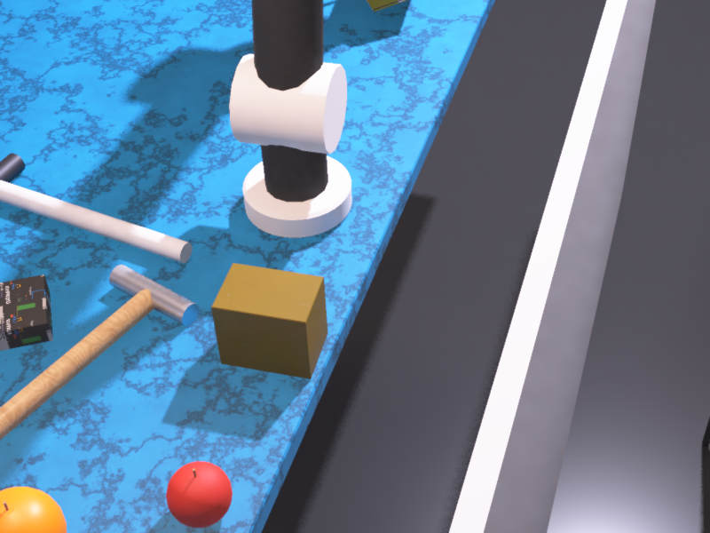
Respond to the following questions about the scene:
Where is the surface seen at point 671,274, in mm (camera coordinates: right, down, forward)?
(681, 18, 2345)

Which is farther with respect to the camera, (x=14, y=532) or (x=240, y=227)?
(x=240, y=227)

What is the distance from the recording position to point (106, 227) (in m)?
1.28

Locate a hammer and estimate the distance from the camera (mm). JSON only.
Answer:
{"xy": [98, 341], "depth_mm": 1141}

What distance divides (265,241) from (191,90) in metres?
0.34

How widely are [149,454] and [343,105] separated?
454 millimetres

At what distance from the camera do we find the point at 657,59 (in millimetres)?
2953

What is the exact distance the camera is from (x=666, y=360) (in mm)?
2169

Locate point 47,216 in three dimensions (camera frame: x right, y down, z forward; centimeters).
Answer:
(-37.0, -6.0, 131.2)

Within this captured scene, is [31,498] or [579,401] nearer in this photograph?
[31,498]

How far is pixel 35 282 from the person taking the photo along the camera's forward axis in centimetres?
120.1

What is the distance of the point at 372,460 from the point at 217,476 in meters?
1.06

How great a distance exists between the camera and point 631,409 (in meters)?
2.08

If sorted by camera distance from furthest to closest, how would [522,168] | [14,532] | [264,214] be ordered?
[522,168] → [264,214] → [14,532]

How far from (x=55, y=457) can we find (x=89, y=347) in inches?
4.93

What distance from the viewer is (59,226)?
4.309ft

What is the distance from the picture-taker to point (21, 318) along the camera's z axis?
3.810 ft

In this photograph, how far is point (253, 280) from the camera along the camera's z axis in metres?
1.11
